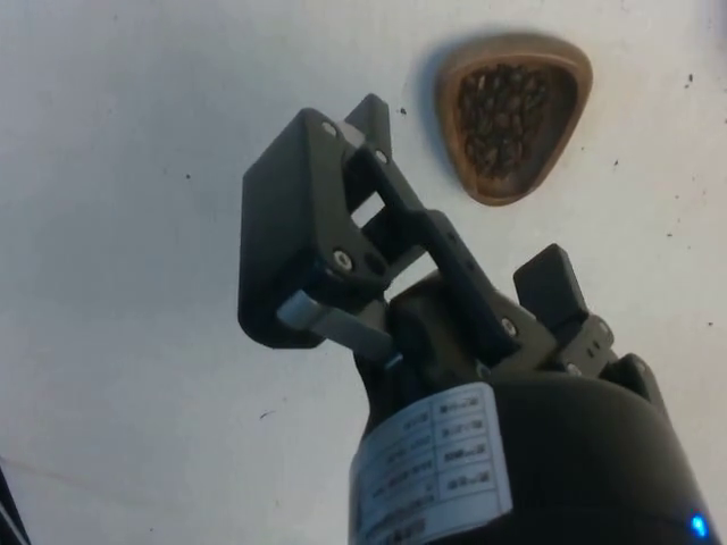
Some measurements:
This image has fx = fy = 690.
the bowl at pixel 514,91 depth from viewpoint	35 centimeters.
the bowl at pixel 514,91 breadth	7 centimeters.
